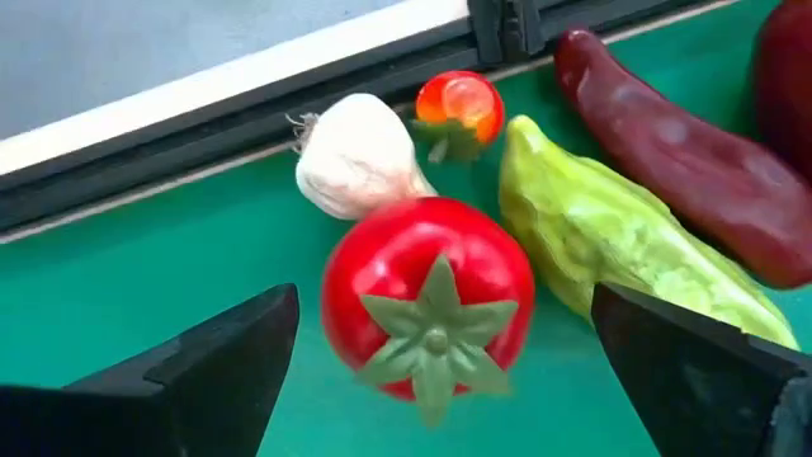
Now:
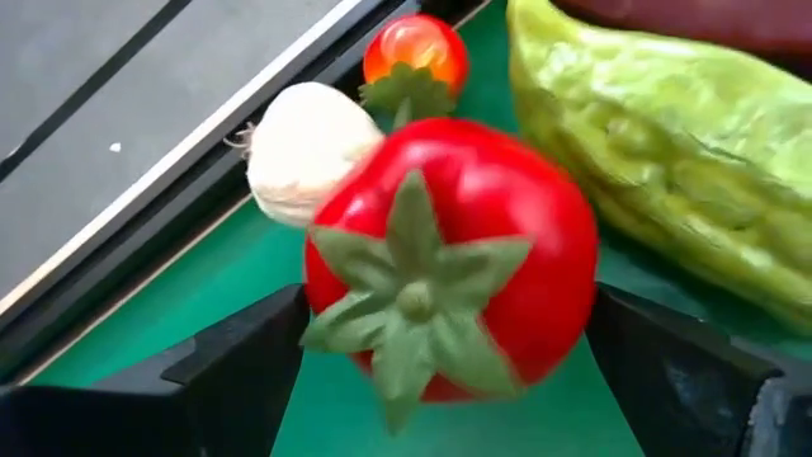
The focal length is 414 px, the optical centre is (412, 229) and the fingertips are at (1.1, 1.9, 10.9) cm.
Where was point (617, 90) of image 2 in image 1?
[577, 217]
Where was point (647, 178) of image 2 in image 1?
[583, 278]
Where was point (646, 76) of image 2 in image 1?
[597, 212]
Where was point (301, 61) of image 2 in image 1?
[360, 60]
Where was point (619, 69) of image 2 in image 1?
[581, 201]
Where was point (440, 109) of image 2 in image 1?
[468, 158]
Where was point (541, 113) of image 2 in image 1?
[521, 213]
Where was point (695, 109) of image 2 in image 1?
[621, 244]
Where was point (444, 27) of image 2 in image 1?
[491, 95]
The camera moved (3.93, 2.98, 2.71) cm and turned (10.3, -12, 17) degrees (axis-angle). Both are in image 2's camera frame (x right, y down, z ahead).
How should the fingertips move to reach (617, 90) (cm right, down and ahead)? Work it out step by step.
Match in image 1: (577, 217)
Lens distortion: small
With the camera's turn undone = (577, 217) rotated by (-10.3, 12, -17) degrees = (686, 226)
Disparity in y = 226 - 90 = 136 px
Pixels from centre = 226 - 229 = -3 px
Depth = (focal length * move down - pixels from centre * move ahead) / disparity = (414 * 2.98 - (-3) * 2.71) / 136 = (1233.72 - (-8.13)) / 136 = 1241.85 / 136 = 9.1 cm
Right of the camera = (x - centre x) * depth / focal length = (617 - 412) * 9.1 / 414 = 4.5 cm
Down from the camera = (y - centre y) * depth / focal length = (90 - 229) * 9.1 / 414 = -3.1 cm
Offset = (right, down, depth) - fingertips = (4.5, -3.1, 9.1) - (1.1, 1.9, 10.9) = (3.4, -5.0, -1.8) cm
If I closed now, would that point be between the fingertips? no
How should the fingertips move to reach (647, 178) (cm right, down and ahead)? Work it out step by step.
Match in image 1: (583, 278)
Lens distortion: small
With the camera's turn undone = (583, 278) rotated by (-10.3, 12, -17) degrees = (722, 291)
Disparity in y = 291 - 178 = 113 px
Pixels from centre = 291 - 229 = 62 px
Depth = (focal length * move down - pixels from centre * move ahead) / disparity = (414 * 2.98 - 62 * 2.71) / 113 = (1233.72 - 168.02) / 113 = 1065.7 / 113 = 9.4 cm
Right of the camera = (x - centre x) * depth / focal length = (647 - 412) * 9.4 / 414 = 5.3 cm
Down from the camera = (y - centre y) * depth / focal length = (178 - 229) * 9.4 / 414 = -1.2 cm
Offset = (right, down, depth) - fingertips = (5.3, -1.2, 9.4) - (1.1, 1.9, 10.9) = (4.2, -3.1, -1.5) cm
If I closed now, would that point be between the fingertips? no
